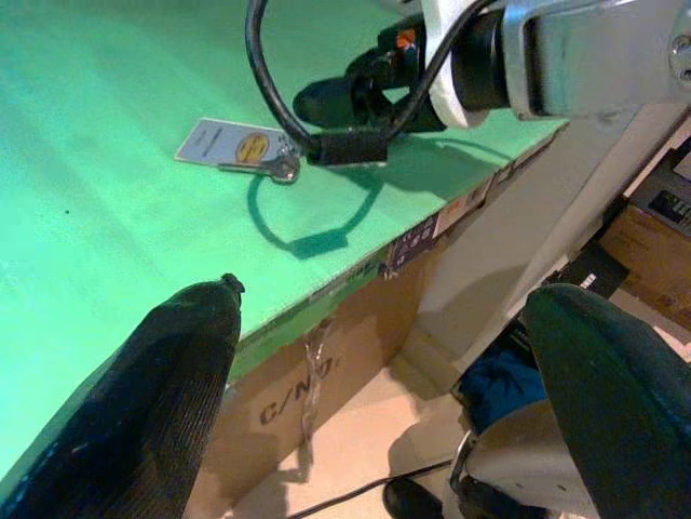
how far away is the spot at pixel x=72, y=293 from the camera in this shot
Close to 9.0 in.
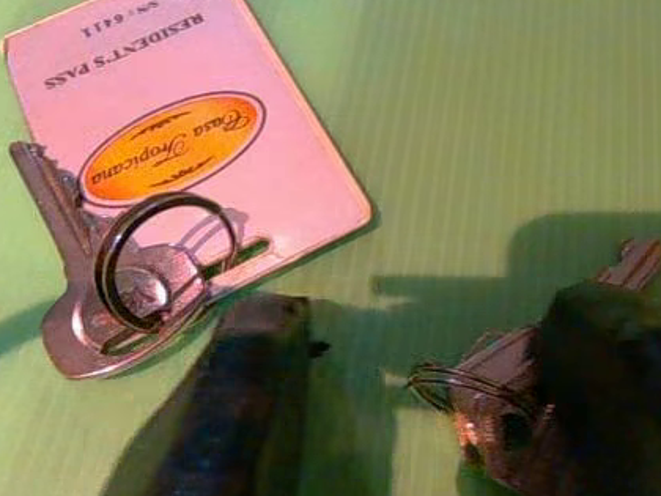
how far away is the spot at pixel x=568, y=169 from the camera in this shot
Close to 4.8 in.
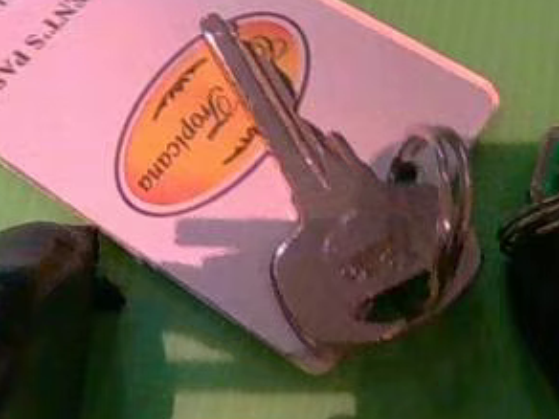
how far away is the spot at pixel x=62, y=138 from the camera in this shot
Close to 4.4 in.
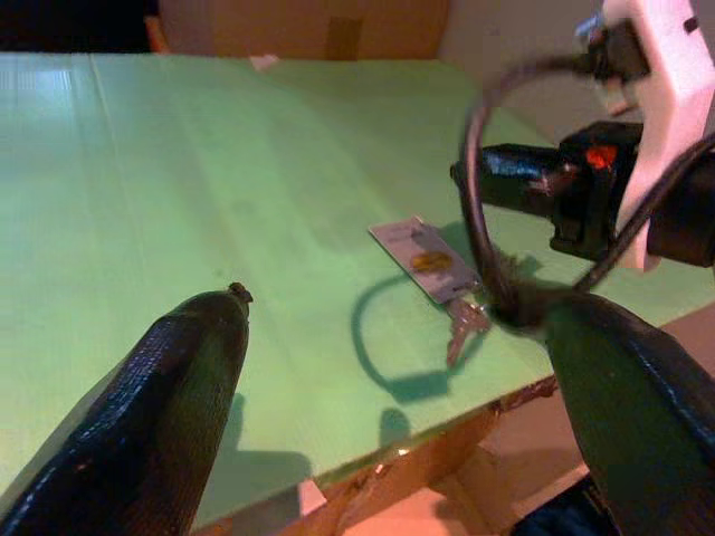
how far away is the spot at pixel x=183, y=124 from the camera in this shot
Close to 16.0 in.
